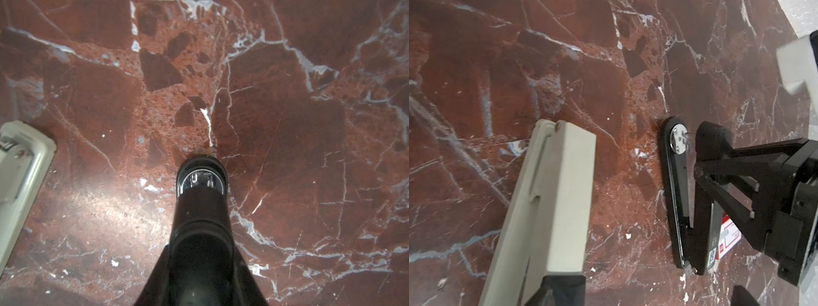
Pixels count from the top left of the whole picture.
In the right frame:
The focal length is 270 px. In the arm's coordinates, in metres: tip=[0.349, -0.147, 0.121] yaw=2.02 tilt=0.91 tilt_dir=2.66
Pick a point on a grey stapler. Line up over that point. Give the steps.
Grey stapler: at (546, 209)
Spot straight below the gripper: (550, 258)
Gap right in the picture ≈ 0.005 m
Gap up in the picture ≈ 0.021 m
Picture right, in the arm's axes = (cos(yaw), sin(yaw)) = (cos(2.02), sin(2.02)) = (-0.434, 0.901)
Picture up, in the arm's axes = (-sin(yaw), cos(yaw)) = (-0.901, -0.434)
Move = gap right * picture right + gap up * picture up = 0.005 * (-0.434, 0.901) + 0.021 * (-0.901, -0.434) = (-0.021, -0.005) m
New position = tip + move = (0.349, -0.147) + (-0.021, -0.005) = (0.328, -0.152) m
Length of the move = sqrt((-0.021)^2 + (-0.005)^2) = 0.022 m
Lined up to begin with (within 0.02 m)? 0.022 >= 0.02, so no
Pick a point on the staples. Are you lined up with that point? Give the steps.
Staples: at (729, 238)
Spot straight below the gripper: (550, 258)
Gap right in the picture ≈ 0.283 m
Gap up in the picture ≈ -0.055 m (measured parallel to the ground, though from here the point appears above the landing spot)
Picture right, in the arm's axes = (cos(yaw), sin(yaw)) = (cos(2.02), sin(2.02)) = (-0.434, 0.901)
Picture up, in the arm's axes = (-sin(yaw), cos(yaw)) = (-0.901, -0.434)
Move = gap right * picture right + gap up * picture up = 0.283 * (-0.434, 0.901) + (-0.055) * (-0.901, -0.434) = (-0.073, 0.279) m
New position = tip + move = (0.349, -0.147) + (-0.073, 0.279) = (0.276, 0.132) m
Length of the move = sqrt((-0.073)^2 + 0.279^2) = 0.288 m
Lined up (within 0.02 m)? 0.288 >= 0.02, so no
